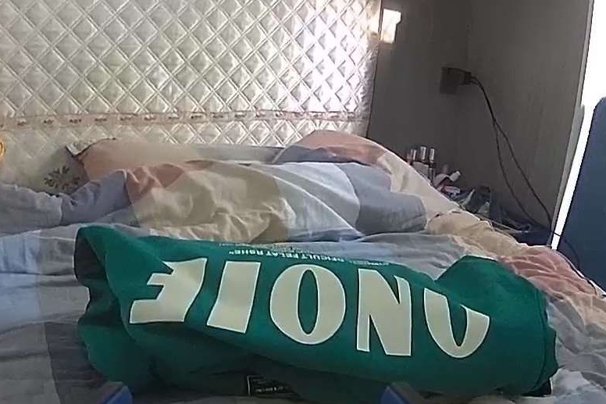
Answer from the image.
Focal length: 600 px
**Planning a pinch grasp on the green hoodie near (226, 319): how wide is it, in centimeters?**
About 14.5 cm.

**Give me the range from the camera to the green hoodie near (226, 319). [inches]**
About 21.3 in.

